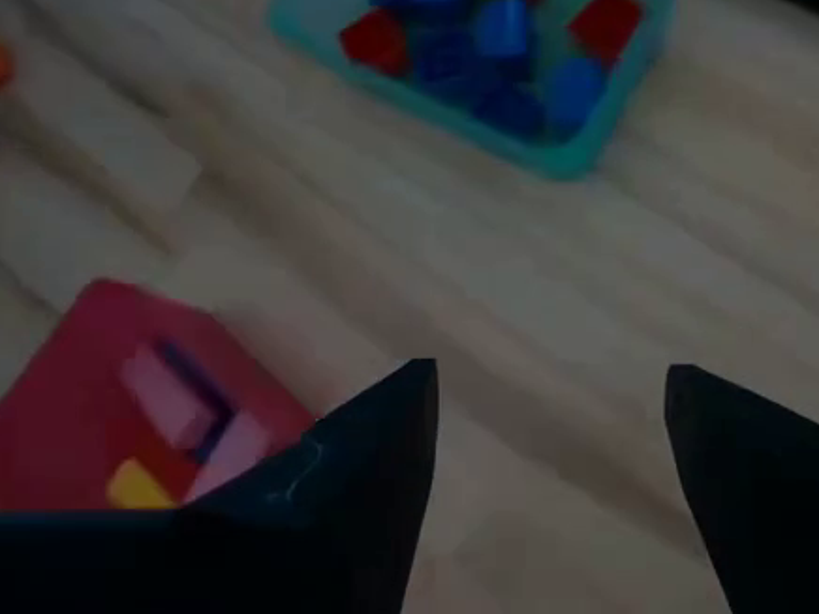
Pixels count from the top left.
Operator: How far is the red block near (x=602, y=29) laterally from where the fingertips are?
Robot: Estimate: 4.0 centimetres to the right.
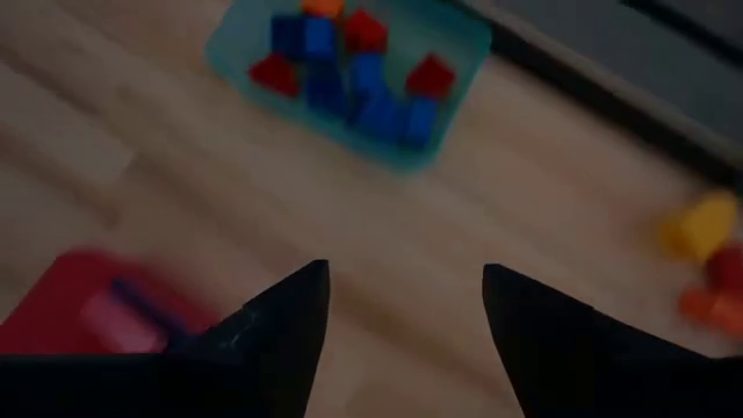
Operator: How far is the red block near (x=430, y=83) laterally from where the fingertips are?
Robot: Estimate: 3.5 centimetres to the right.
